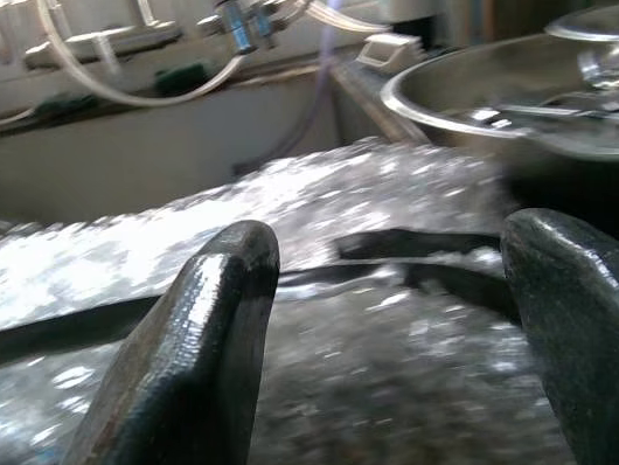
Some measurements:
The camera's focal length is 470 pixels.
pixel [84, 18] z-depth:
0.54 m
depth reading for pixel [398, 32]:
0.46 m
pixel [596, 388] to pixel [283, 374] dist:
0.05 m
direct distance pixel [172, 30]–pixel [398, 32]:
0.25 m
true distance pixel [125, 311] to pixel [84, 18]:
0.55 m
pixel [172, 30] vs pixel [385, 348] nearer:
Pixel [385, 348]
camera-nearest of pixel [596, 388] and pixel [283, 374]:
Pixel [596, 388]
